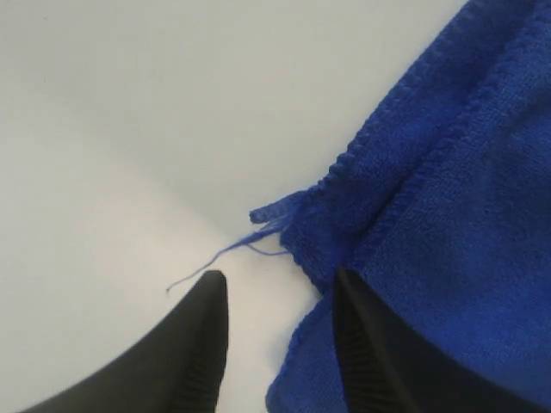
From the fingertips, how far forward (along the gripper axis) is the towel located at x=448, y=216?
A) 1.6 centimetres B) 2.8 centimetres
B) 2.8 centimetres
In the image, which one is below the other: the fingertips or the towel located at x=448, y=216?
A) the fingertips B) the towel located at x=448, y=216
A) the fingertips
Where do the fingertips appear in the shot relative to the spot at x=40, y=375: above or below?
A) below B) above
B) above
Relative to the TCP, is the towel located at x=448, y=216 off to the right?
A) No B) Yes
B) Yes
